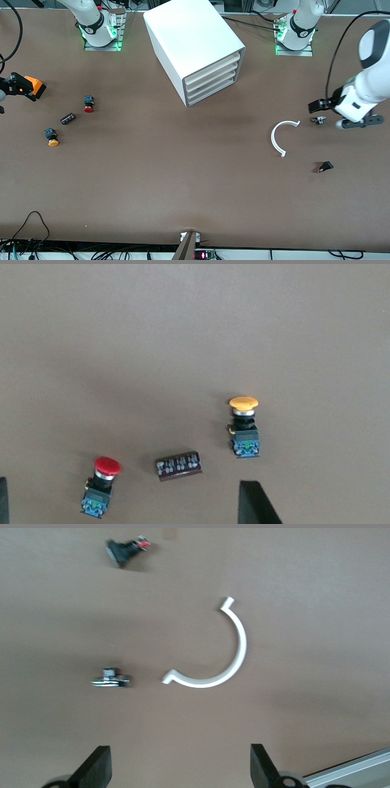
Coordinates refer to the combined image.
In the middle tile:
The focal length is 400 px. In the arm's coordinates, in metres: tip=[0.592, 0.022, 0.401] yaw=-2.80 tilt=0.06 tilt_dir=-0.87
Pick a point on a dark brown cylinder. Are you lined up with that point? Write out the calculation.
Dark brown cylinder: at (179, 464)
Where the gripper would land: (149, 371)
Gap right in the image ≈ 0.040 m
Gap up in the image ≈ -0.128 m
Image right, in the arm's axes = (cos(yaw), sin(yaw)) = (cos(-2.80), sin(-2.80)) = (-0.942, -0.335)
Image up, in the arm's axes = (-sin(yaw), cos(yaw)) = (0.335, -0.942)
Move = gap right × image right + gap up × image up = 0.040 × (-0.942, -0.335) + (-0.128) × (0.335, -0.942) = (-0.081, 0.107) m
Target = tip + move = (0.592, 0.022) + (-0.081, 0.107) = (0.511, 0.129) m
Distance to move = √((-0.081)² + 0.107²) = 0.134 m
Lined up (within 0.02 m)? 0.134 ≥ 0.02, so no
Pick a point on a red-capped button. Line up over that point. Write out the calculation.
Red-capped button: at (101, 485)
Where the gripper would land: (149, 371)
Gap right in the image ≈ -0.068 m
Gap up in the image ≈ -0.157 m
Image right, in the arm's axes = (cos(yaw), sin(yaw)) = (cos(-2.80), sin(-2.80)) = (-0.942, -0.335)
Image up, in the arm's axes = (-sin(yaw), cos(yaw)) = (0.335, -0.942)
Move = gap right × image right + gap up × image up = -0.068 × (-0.942, -0.335) + (-0.157) × (0.335, -0.942) = (0.011, 0.171) m
Target = tip + move = (0.592, 0.022) + (0.011, 0.171) = (0.603, 0.193) m
Distance to move = √(0.011² + 0.171²) = 0.171 m
Lined up before the move (within 0.02 m)? 0.171 ≥ 0.02, so no
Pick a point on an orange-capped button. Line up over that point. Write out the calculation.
Orange-capped button: at (242, 428)
Where the gripper would land: (149, 371)
Gap right in the image ≈ 0.128 m
Gap up in the image ≈ -0.077 m
Image right, in the arm's axes = (cos(yaw), sin(yaw)) = (cos(-2.80), sin(-2.80)) = (-0.942, -0.335)
Image up, in the arm's axes = (-sin(yaw), cos(yaw)) = (0.335, -0.942)
Move = gap right × image right + gap up × image up = 0.128 × (-0.942, -0.335) + (-0.077) × (0.335, -0.942) = (-0.146, 0.030) m
Target = tip + move = (0.592, 0.022) + (-0.146, 0.030) = (0.446, 0.052) m
Distance to move = √((-0.146)² + 0.030²) = 0.149 m
Lined up before the move (within 0.02 m)? 0.149 ≥ 0.02, so no
